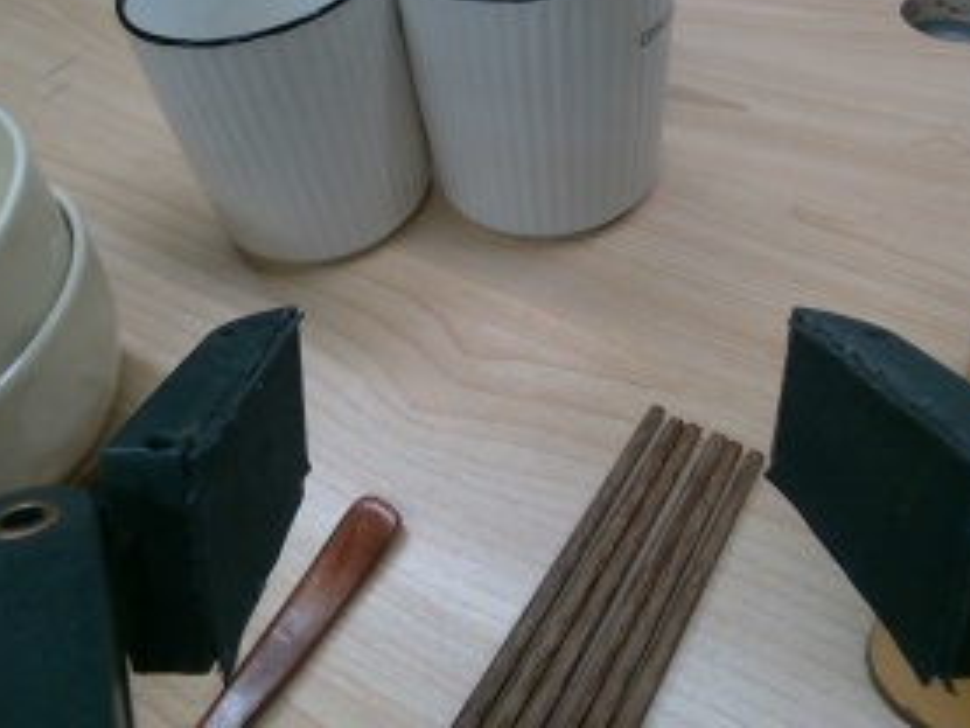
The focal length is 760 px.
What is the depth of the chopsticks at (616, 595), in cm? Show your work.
Real span ~ 3.4 cm
Edges: (558, 559), (680, 634)
Span in pixels = sqrt((680 - 558)**2 + (634 - 559)**2) = 143 px
Distance from the camera = focal length * real span / span in pixels = 760 * 3.4 / 143 = 18.1 cm
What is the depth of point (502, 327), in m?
0.253
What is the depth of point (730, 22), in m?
0.355
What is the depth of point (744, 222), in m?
0.271
